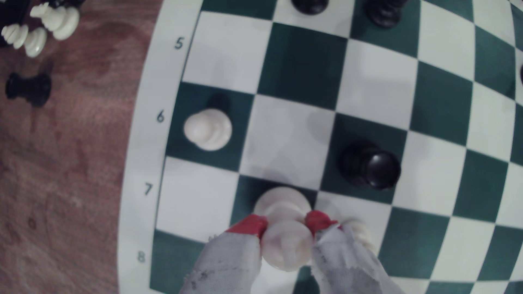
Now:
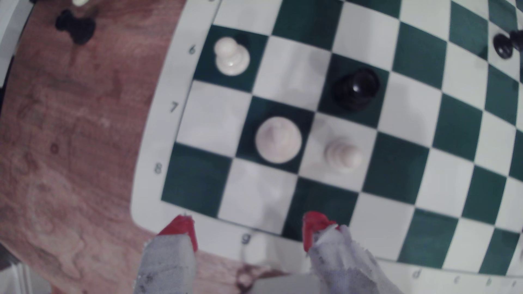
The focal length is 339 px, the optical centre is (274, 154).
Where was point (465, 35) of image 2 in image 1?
[491, 70]
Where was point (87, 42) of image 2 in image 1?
[44, 104]
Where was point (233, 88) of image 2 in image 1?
[215, 166]
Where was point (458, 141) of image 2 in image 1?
[480, 205]
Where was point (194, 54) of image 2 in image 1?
[163, 123]
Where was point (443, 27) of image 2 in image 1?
[468, 63]
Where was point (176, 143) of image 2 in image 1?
[156, 230]
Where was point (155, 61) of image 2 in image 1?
[120, 132]
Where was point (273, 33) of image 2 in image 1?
[259, 91]
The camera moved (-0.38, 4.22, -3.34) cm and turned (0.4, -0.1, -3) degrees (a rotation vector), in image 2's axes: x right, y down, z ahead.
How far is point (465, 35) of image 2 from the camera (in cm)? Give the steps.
Same point in image 1: (491, 70)
Lens distortion: too large to triangulate
Estimated depth ≈ 18.0 cm
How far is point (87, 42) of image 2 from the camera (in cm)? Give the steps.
Same point in image 1: (44, 104)
Lens distortion: too large to triangulate
Estimated depth ≈ 18.3 cm
